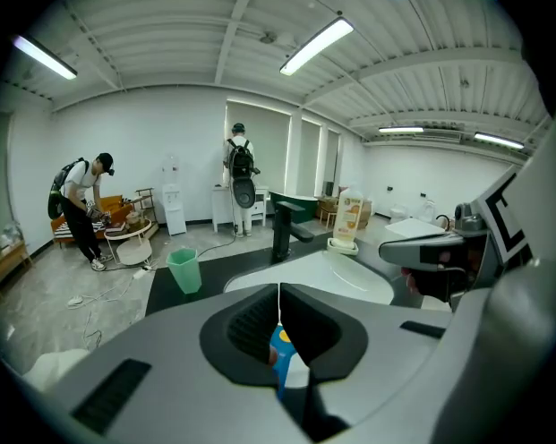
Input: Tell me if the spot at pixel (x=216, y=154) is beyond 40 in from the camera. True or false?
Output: True.
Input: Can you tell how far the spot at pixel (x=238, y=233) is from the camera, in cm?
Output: 227.0 cm.
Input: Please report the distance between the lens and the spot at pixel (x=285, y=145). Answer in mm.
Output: 3165 mm.
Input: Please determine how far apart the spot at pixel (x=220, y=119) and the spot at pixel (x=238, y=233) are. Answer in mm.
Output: 2270 mm.
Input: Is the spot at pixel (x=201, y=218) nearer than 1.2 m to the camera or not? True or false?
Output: False.
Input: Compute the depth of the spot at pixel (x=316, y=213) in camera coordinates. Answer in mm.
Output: 3522 mm.
